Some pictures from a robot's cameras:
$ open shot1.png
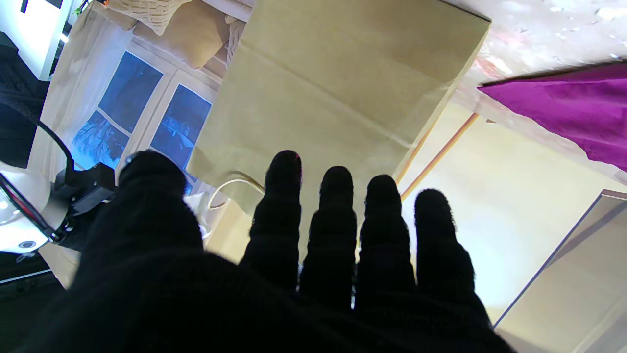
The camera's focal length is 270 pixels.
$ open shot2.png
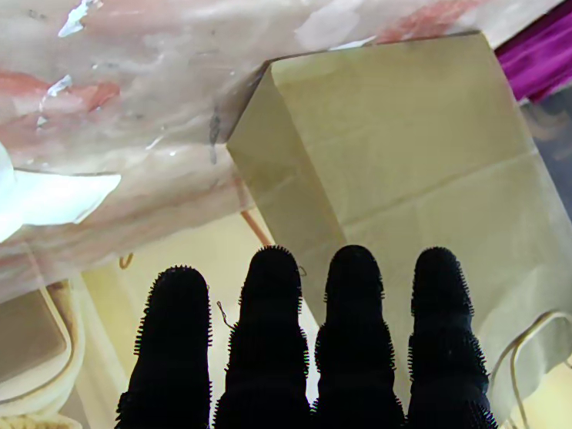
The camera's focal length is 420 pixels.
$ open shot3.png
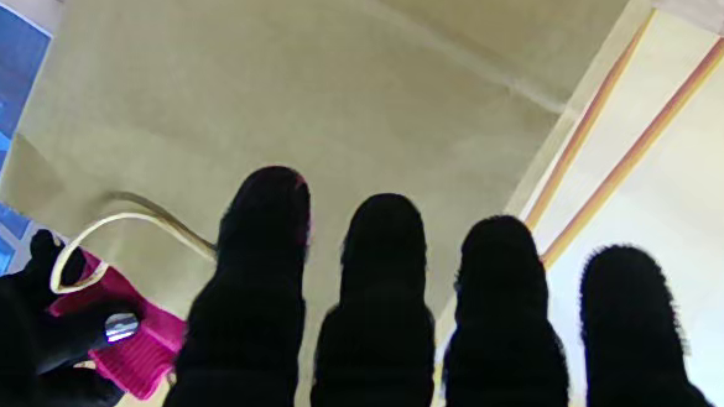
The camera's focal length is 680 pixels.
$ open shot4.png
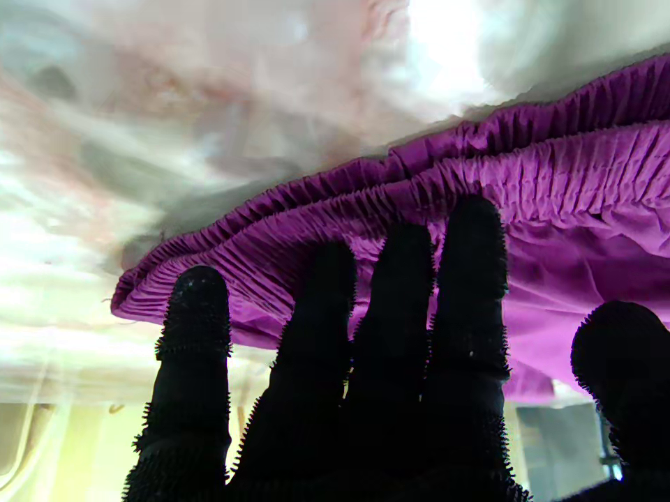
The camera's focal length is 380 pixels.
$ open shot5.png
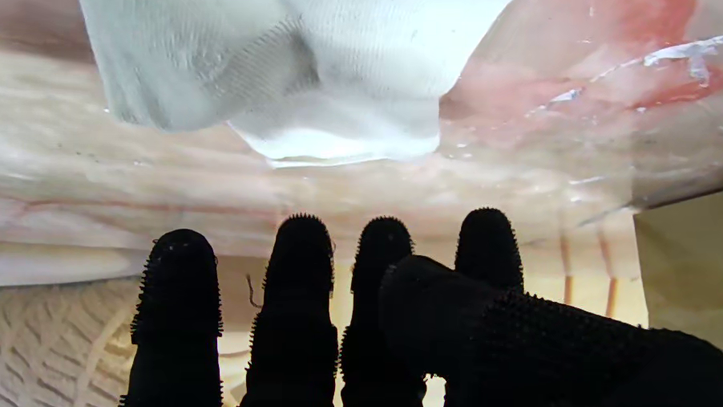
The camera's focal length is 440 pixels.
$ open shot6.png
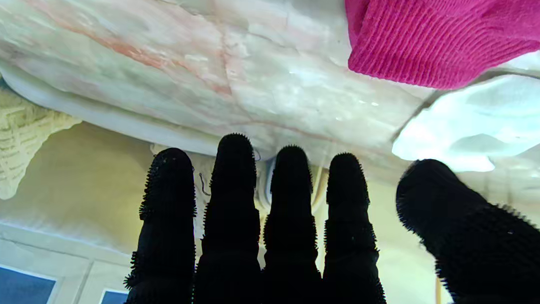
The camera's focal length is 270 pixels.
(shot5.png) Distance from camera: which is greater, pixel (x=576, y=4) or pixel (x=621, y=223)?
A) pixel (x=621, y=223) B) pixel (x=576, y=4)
A
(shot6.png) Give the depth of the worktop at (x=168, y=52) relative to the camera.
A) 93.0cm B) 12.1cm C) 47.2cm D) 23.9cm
D
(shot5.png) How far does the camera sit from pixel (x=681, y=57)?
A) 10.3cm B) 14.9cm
A
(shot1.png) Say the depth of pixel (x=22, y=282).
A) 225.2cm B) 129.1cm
A
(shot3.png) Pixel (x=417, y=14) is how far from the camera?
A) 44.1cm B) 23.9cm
B
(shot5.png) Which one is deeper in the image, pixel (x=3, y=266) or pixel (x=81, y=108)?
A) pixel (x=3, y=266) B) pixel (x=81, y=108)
A
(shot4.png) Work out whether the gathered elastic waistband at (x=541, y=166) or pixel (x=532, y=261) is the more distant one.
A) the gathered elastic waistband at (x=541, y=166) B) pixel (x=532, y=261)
B
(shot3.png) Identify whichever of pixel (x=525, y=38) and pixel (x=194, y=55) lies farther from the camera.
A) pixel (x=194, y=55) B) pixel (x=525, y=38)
A
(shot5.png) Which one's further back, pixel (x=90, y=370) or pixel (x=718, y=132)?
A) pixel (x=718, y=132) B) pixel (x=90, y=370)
B
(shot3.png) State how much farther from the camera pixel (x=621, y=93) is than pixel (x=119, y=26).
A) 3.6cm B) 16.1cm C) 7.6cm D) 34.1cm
D
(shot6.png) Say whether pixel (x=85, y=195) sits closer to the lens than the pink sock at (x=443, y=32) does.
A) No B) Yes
A
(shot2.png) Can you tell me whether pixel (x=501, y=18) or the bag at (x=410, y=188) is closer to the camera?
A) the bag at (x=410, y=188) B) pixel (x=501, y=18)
A
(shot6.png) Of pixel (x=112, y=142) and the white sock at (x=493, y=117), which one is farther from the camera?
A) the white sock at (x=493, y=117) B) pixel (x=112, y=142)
B
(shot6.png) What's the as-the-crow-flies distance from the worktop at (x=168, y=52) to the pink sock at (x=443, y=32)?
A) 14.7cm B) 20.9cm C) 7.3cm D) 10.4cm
B
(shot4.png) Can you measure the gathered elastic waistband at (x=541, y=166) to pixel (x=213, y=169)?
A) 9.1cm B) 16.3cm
A
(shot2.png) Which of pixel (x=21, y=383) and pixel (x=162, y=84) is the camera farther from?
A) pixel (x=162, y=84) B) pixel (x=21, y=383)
B
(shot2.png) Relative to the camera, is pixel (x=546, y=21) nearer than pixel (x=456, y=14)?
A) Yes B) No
B
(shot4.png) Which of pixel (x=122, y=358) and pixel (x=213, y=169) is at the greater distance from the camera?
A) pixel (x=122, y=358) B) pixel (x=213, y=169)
A
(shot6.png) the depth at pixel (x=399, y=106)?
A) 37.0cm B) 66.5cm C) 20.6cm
C
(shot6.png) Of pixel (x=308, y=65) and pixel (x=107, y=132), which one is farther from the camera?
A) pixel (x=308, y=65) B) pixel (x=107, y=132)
B
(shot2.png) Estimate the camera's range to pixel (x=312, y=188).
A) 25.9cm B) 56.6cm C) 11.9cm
A
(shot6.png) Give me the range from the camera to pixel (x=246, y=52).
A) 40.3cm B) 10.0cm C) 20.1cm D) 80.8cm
C
